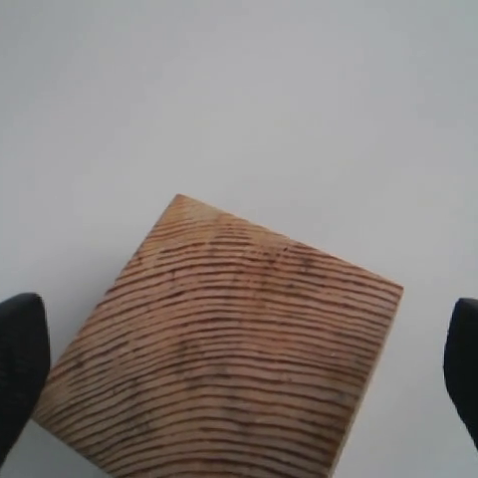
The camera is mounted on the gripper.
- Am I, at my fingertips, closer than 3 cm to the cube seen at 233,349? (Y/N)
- Y.
